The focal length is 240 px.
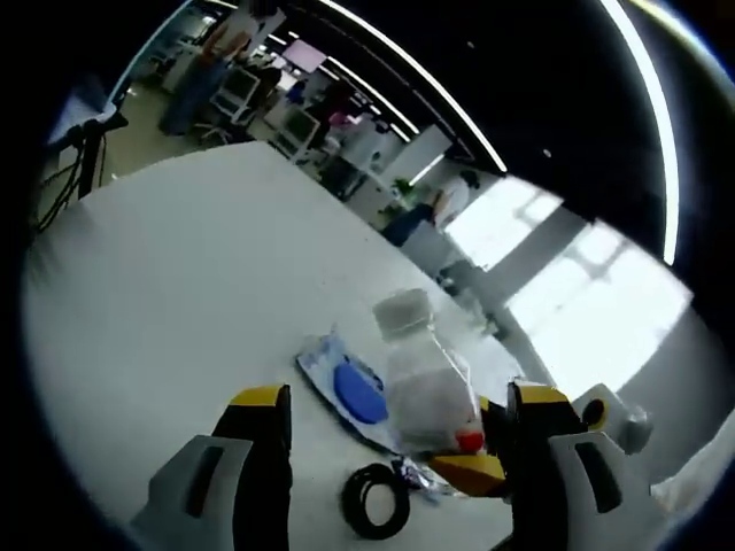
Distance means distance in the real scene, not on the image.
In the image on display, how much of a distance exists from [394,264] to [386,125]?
2.189 m

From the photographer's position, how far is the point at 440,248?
7.317ft

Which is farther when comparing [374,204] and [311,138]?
[374,204]

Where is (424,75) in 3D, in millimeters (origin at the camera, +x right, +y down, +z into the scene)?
(530, -3471, 2937)

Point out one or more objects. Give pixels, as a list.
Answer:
- black coiled cable [373,499]
- white table [172,287]

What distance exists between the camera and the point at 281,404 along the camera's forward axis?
0.285 ft

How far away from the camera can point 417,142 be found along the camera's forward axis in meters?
4.843

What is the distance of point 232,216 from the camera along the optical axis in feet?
1.253

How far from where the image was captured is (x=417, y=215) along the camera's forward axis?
84.92 inches

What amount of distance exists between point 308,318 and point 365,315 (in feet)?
0.569

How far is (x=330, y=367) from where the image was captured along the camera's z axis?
1.086 ft

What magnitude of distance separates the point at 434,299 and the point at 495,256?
272.3 cm

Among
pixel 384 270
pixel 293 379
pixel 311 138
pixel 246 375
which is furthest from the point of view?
pixel 311 138

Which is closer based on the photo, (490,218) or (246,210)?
(246,210)

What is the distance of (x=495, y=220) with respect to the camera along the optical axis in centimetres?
377.6

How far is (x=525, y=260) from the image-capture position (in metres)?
2.963

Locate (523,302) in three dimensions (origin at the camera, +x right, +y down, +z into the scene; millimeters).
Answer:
(1603, 235, 2691)

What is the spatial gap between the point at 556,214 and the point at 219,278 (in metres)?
3.820
